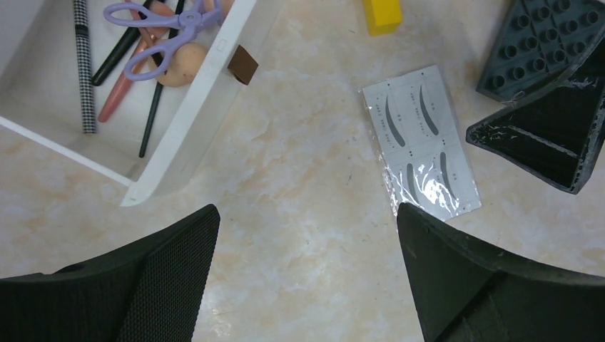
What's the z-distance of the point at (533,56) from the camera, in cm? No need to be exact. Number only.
31

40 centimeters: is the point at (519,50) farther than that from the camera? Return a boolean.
false

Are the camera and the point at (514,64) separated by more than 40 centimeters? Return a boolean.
false

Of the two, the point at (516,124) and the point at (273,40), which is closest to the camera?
point at (516,124)

